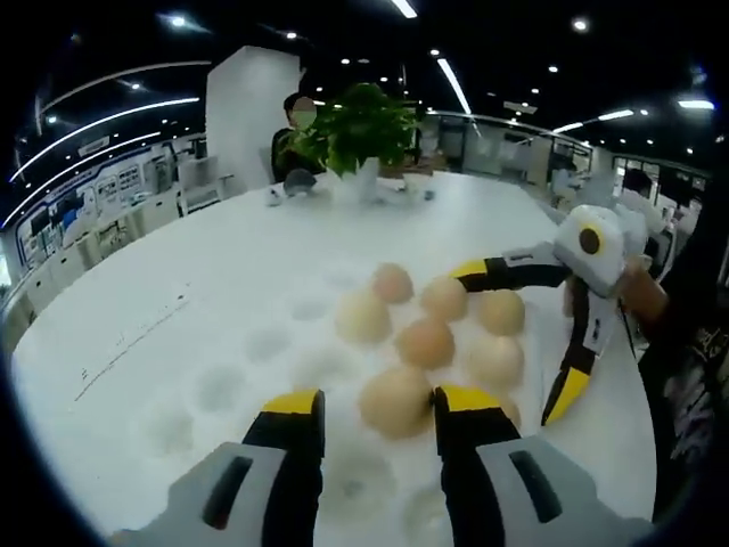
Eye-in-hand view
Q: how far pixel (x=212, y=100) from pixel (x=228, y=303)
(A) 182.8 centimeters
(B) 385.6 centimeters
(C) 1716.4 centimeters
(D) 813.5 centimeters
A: (B)
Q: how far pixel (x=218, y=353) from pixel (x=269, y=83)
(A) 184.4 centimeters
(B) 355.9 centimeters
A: (B)
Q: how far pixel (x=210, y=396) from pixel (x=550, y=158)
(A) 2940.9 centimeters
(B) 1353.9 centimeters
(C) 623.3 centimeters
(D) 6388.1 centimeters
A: (C)
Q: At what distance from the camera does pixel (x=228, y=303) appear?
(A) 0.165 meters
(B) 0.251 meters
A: (B)
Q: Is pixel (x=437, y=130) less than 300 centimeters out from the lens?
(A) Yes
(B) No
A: (B)
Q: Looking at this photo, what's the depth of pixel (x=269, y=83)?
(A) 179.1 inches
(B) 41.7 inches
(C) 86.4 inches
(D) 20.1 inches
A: (C)
